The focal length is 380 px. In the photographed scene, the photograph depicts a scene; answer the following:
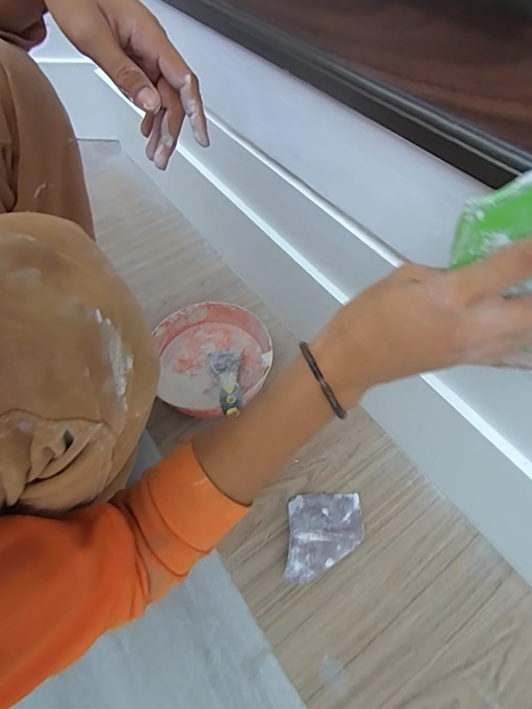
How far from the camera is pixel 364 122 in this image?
32.8 cm

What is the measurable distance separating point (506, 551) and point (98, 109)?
1.28 meters

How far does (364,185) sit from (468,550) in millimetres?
476

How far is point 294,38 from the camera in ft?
1.14

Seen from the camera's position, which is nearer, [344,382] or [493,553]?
[344,382]

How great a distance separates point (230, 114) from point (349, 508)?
0.56m

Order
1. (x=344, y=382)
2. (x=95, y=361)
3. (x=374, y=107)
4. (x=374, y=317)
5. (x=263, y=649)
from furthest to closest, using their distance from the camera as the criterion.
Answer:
1. (x=263, y=649)
2. (x=374, y=107)
3. (x=344, y=382)
4. (x=374, y=317)
5. (x=95, y=361)

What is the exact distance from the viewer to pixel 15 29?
32.3 centimetres

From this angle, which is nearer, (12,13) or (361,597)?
(12,13)

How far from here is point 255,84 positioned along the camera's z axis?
0.43 m

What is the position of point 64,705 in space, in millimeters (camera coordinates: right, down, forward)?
(-235, 409, 445)

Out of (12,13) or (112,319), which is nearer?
(112,319)

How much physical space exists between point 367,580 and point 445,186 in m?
0.47

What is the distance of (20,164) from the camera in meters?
0.33

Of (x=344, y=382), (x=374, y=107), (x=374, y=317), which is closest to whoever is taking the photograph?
(x=374, y=317)

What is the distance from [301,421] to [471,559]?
1.306 ft

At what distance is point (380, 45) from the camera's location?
0.29 metres

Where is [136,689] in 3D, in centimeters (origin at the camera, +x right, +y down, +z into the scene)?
(-15.3, 39.4, 45.0)

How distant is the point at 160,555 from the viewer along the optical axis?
0.919 feet

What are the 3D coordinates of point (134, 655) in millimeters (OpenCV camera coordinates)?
(-161, 370, 468)

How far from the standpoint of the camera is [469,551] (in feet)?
1.66

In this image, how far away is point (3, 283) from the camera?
0.17m

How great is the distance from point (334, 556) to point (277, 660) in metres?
0.13
